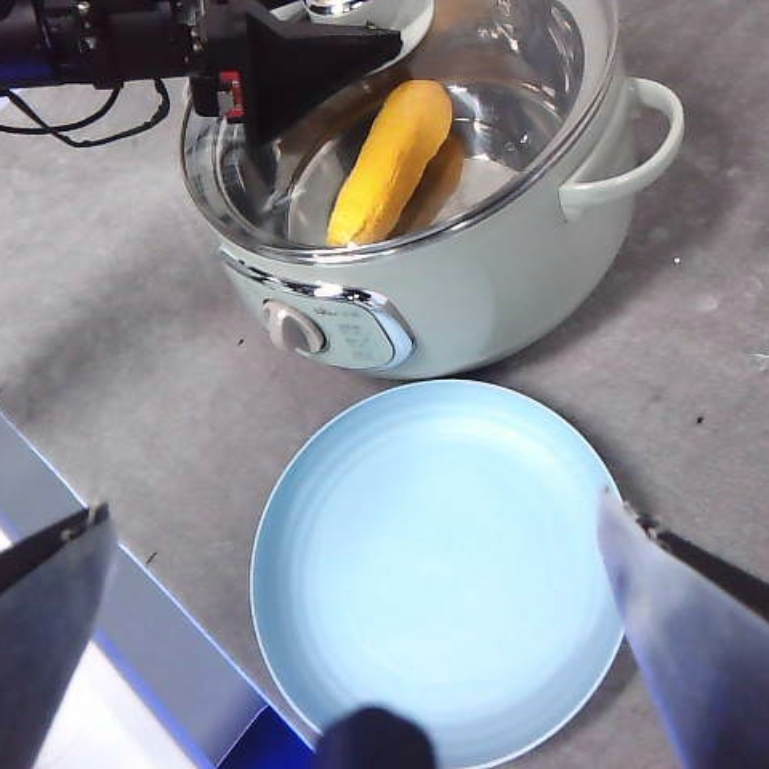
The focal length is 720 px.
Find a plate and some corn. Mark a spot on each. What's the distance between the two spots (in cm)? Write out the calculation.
Plate: at (438, 561), depth ≈ 38.9 cm
Corn: at (388, 159), depth ≈ 42.0 cm
Gap in the image plane ≈ 22.8 cm
Depth gap = 42.0 − 38.9 = 3.1 cm
Distance = √(gap in the image plane² + depth gap²) = √(22.8² + 3.1²) = 23.0 cm
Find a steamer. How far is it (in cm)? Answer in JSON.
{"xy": [476, 273], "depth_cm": 34.8}
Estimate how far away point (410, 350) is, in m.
0.386
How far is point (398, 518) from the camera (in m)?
0.408
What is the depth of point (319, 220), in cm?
47.2
